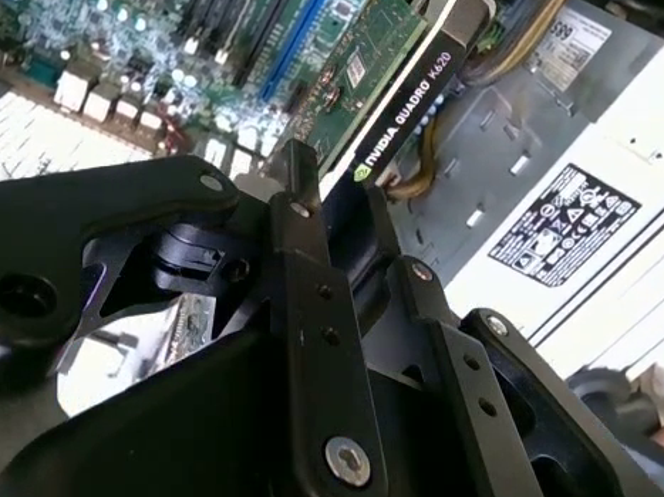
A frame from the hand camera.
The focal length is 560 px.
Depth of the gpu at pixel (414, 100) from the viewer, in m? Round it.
0.13 m
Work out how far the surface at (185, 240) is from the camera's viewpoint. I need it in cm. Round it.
10 cm
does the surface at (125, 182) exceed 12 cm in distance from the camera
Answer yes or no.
No
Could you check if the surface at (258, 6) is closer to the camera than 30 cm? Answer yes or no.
No
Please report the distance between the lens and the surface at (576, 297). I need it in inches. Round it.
13 in
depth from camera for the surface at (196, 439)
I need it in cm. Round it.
7 cm
